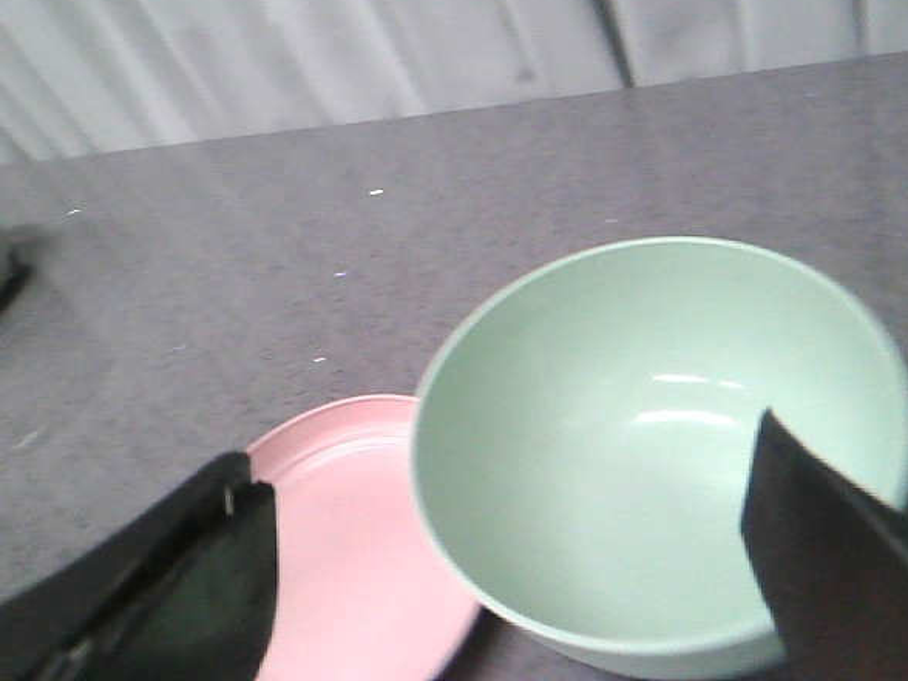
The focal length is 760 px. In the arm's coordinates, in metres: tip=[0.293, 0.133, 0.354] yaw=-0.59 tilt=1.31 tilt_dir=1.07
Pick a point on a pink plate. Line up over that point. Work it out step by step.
Pink plate: pixel (372, 607)
Going straight down, the gripper lands: below the image
Error right in the image ≈ -0.151 m
Error up in the image ≈ 0.141 m
Image right, in the arm's axes = (cos(yaw), sin(yaw)) = (cos(-0.59), sin(-0.59)) = (0.831, -0.556)
Image up, in the arm's axes = (-sin(yaw), cos(yaw)) = (0.556, 0.831)
Move = error right × image right + error up × image up = -0.151 × (0.831, -0.556) + 0.141 × (0.556, 0.831) = (-0.047, 0.201) m
Goal = tip + move = (0.293, 0.133) + (-0.047, 0.201) = (0.246, 0.334) m
Length of the move = √((-0.047)² + 0.201²) = 0.206 m
Lined up already (within 0.02 m)? 0.206 ≥ 0.02, so no
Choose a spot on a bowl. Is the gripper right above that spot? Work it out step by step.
Bowl: pixel (592, 406)
Going straight down, the gripper lands: below the image
Error right in the image ≈ -0.022 m
Error up in the image ≈ 0.215 m
Image right, in the arm's axes = (cos(yaw), sin(yaw)) = (cos(-0.59), sin(-0.59)) = (0.831, -0.556)
Image up, in the arm's axes = (-sin(yaw), cos(yaw)) = (0.556, 0.831)
Move = error right × image right + error up × image up = -0.022 × (0.831, -0.556) + 0.215 × (0.556, 0.831) = (0.101, 0.191) m
Goal = tip + move = (0.293, 0.133) + (0.101, 0.191) = (0.394, 0.324) m
Length of the move = √(0.101² + 0.191²) = 0.216 m
Lined up (within 0.02 m)? 0.216 ≥ 0.02, so no
